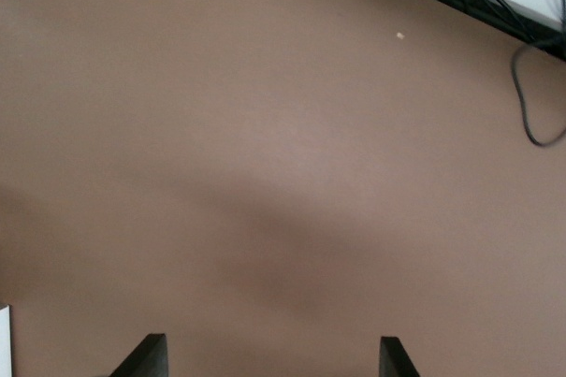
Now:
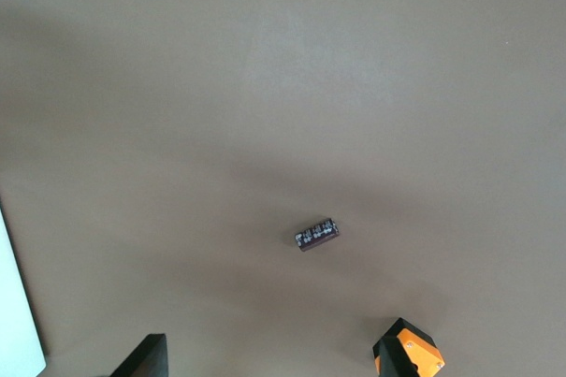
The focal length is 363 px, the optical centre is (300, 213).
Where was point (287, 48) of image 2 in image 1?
[357, 215]
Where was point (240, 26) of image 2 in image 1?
[313, 189]
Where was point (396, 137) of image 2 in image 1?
[456, 311]
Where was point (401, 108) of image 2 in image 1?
[465, 284]
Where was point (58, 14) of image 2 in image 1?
[125, 155]
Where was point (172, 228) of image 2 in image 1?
out of view
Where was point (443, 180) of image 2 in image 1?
[501, 358]
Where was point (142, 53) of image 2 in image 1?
[206, 202]
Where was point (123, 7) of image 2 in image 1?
[195, 157]
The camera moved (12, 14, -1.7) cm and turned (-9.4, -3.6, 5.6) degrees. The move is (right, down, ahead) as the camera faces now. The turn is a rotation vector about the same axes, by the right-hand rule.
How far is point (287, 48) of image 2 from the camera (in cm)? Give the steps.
Match in image 1: (357, 215)
Lens distortion: small
With the camera's turn undone = (357, 215) rotated by (9.4, 3.6, -5.6) degrees = (379, 148)
Shift in y = 148 - 48 = 100 px
Pixels from centre = 148 - 213 = -65 px
Depth = (focal length × move down - pixels from centre × move ahead) / shift = (363 × 14 - (-65) × (-1.7)) / 100 = (5082 - 110.5) / 100 = 4971.5 / 100 = 49.7 cm
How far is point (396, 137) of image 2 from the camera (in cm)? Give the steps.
Match in image 1: (456, 311)
Lens distortion: small
With the camera's turn undone = (456, 311) rotated by (9.4, 3.6, -5.6) degrees = (485, 235)
Shift in y = 235 - 137 = 98 px
Pixels from centre = 235 - 213 = 22 px
Depth = (focal length × move down - pixels from centre × move ahead) / shift = (363 × 14 - 22 × (-1.7)) / 98 = (5082 - (-37.4)) / 98 = 5119.4 / 98 = 52.2 cm
